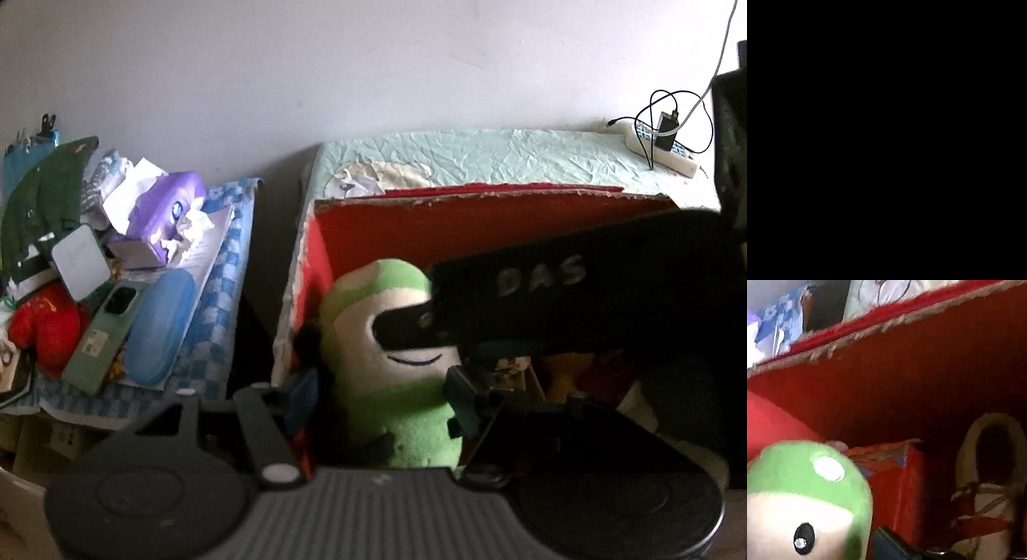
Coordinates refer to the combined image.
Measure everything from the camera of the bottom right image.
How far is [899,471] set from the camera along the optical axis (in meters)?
0.212

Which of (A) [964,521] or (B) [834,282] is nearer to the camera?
(A) [964,521]

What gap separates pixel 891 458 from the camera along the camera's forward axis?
8.62 inches

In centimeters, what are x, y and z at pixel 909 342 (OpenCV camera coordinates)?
(1.0, -3.3, 16.4)

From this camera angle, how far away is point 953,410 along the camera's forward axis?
0.208 meters

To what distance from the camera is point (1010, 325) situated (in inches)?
5.74

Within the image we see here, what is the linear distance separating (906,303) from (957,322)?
0.023 meters

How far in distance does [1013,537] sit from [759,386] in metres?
0.162

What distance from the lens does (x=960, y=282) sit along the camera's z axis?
0.143m

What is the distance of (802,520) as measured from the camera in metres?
0.127

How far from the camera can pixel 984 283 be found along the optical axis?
13.5cm

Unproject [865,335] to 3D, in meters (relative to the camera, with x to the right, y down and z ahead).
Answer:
(-0.009, -0.037, 0.164)

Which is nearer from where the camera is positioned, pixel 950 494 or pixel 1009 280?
pixel 1009 280

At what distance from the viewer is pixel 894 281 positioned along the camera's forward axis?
390 mm

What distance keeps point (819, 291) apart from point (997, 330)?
0.504 m

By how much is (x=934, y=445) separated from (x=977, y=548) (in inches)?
3.04

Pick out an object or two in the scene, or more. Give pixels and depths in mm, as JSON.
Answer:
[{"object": "red packet", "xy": [896, 475], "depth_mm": 212}, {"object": "red cardboard box", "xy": [982, 347], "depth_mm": 160}, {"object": "small white shoe", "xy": [987, 495], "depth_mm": 181}]
